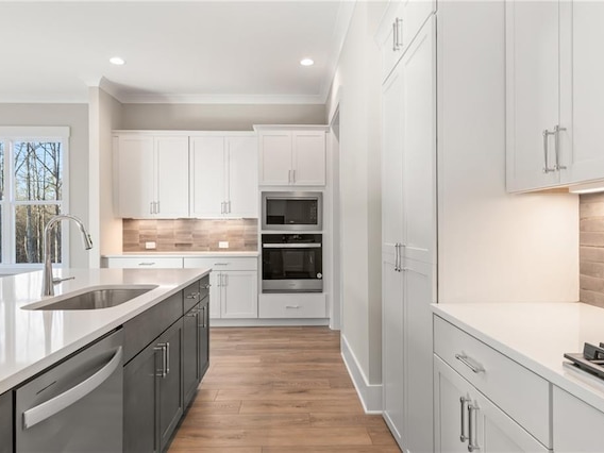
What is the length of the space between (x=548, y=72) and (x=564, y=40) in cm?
10

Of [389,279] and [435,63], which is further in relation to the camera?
[389,279]

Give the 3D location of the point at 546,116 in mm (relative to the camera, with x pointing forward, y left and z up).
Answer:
(1318, -796, 359)

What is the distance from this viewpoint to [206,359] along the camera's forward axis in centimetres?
296

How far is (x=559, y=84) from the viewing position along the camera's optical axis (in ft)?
4.08

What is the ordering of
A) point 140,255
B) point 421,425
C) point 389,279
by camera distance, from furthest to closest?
1. point 140,255
2. point 389,279
3. point 421,425

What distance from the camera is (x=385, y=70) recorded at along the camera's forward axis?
2.29 meters

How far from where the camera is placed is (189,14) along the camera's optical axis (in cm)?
322

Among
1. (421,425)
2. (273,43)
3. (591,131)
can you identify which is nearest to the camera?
(591,131)

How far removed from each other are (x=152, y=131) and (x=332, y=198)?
7.77 ft

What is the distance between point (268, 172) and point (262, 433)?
10.2ft

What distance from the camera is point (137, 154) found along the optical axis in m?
4.94

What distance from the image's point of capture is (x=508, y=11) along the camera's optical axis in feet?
5.00

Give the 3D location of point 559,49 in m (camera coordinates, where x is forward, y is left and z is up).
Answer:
(1.24, -0.79, 0.54)

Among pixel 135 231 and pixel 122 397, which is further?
pixel 135 231

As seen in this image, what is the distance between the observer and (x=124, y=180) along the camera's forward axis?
4943 mm

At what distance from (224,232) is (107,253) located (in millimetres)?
1426

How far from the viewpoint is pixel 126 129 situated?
17.2ft

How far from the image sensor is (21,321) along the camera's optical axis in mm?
1291

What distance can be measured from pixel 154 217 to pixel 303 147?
2.05 m

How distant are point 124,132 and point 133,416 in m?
4.14

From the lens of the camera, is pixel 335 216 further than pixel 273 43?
Yes

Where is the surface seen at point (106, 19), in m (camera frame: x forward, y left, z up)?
(3.30, 1.62, 1.72)
